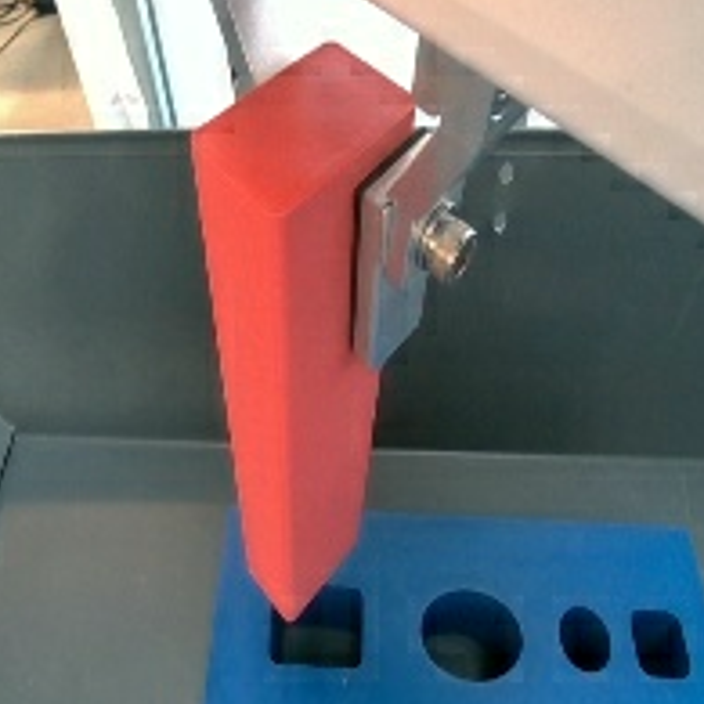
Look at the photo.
Give the 3D distance separating the bar located at (290,333) and point (268,413). Answer: about 2.4 centimetres
How long would a straight line from point (149,662) to point (279,124) be? Answer: about 25.7 centimetres
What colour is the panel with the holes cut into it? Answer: Blue
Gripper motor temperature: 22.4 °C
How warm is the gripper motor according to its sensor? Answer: 22.4 °C
Let me know the depth of the bar located at (290,333). Answer: about 12.5 centimetres
Which object lies further away from the lens, point (279,124) or point (449,615)? Answer: point (449,615)
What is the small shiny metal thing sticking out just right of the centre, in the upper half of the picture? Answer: A bolt or screw head
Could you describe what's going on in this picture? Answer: A metal gripper is holding a long red block with a pointed lower end above a blue panel with differently shaped holes. The block's tip is over a squarish hole, with a round one and two smaller ones to its right. Dark grey surfaces surround the panel, and a brighter area shows behind them.
